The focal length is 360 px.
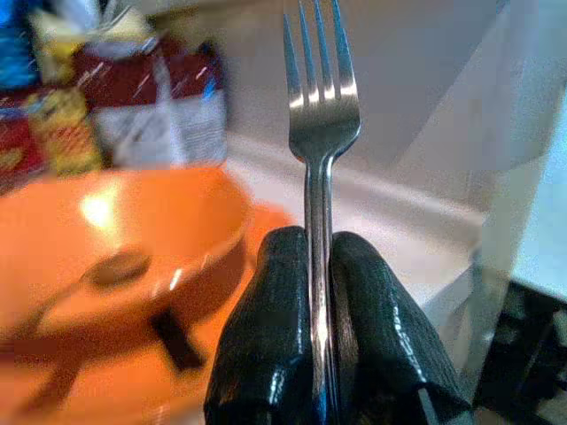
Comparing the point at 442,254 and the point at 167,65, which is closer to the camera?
the point at 442,254

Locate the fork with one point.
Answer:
[319, 133]

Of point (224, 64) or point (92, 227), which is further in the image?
point (224, 64)

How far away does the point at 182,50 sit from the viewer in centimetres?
44.1

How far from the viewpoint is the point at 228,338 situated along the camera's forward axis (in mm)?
63

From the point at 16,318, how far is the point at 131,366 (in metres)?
0.071

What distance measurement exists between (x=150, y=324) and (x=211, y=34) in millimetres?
395

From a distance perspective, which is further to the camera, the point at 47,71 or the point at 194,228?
the point at 47,71

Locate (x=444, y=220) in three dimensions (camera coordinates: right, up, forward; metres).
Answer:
(0.125, -0.007, 0.288)

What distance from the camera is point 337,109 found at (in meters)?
0.124

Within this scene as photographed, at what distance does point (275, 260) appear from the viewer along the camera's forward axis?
79 mm

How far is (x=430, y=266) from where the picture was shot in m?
0.274

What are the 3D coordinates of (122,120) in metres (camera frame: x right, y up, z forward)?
(-0.187, 0.104, 0.407)

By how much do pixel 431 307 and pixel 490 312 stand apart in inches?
5.81

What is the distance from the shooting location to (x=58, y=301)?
23.1 centimetres

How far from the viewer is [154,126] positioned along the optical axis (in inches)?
16.74

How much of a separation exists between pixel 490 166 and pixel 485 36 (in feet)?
0.282

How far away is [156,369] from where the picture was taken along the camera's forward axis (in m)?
0.185
